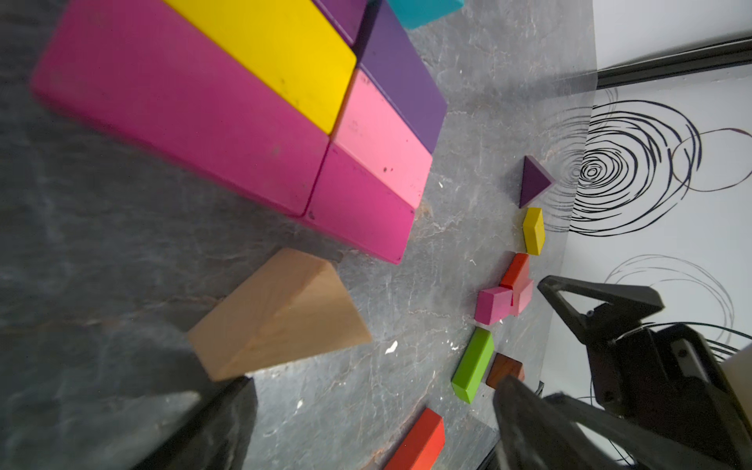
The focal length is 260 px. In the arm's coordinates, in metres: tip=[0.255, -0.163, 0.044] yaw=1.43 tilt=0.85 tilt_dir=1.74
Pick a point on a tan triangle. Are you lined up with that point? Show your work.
Tan triangle: pixel (281, 313)
Where the gripper would land, going straight down: (314, 344)
Error right in the picture ≈ -0.028 m
Error up in the picture ≈ 0.035 m
Picture right, in the arm's axes = (cos(yaw), sin(yaw)) = (cos(1.43), sin(1.43)) = (0.140, 0.990)
Picture up, in the arm's axes = (-sin(yaw), cos(yaw)) = (-0.990, 0.140)
Move = error right × picture right + error up × picture up = -0.028 × (0.140, 0.990) + 0.035 × (-0.990, 0.140) = (-0.039, -0.023) m
New position = tip + move = (0.255, -0.163) + (-0.039, -0.023) = (0.216, -0.186) m
Distance to move = √((-0.039)² + (-0.023)²) = 0.045 m
Lined up (within 0.02 m)? 0.045 ≥ 0.02, so no
